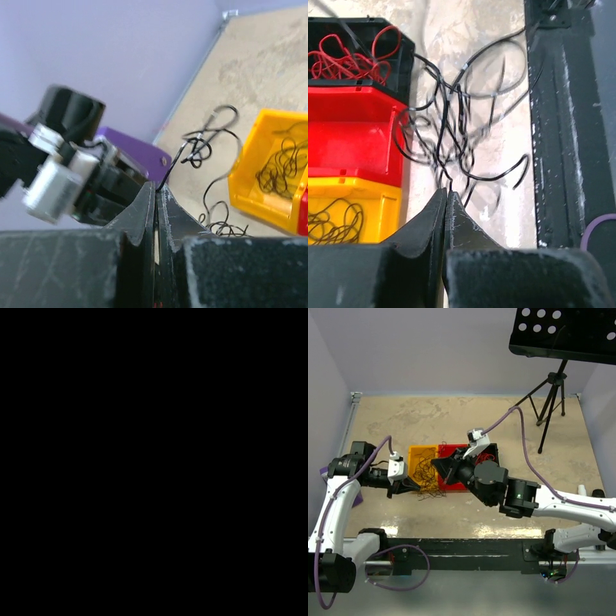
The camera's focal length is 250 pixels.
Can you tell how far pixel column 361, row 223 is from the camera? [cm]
32.9
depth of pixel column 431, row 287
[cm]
6.4
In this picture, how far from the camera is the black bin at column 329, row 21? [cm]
36.3
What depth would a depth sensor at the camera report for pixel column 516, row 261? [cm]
3.3
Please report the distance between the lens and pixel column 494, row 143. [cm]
38.1
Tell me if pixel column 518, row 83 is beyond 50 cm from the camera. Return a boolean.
false
